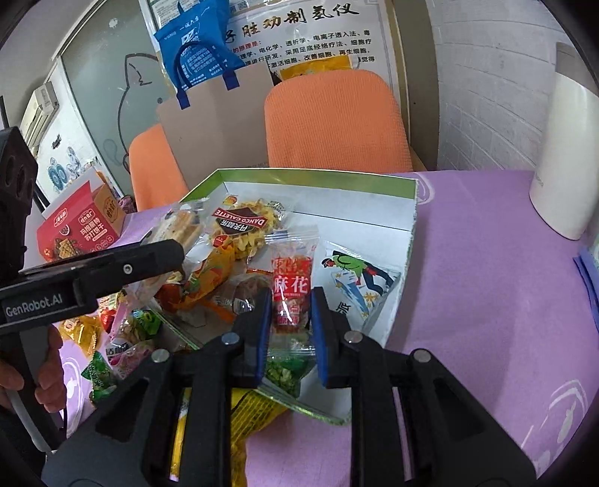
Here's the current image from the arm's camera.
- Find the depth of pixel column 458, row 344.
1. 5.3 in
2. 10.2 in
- 1. 5.3 in
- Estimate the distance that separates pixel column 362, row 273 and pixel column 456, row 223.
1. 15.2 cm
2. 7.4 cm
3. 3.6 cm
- 1. 15.2 cm
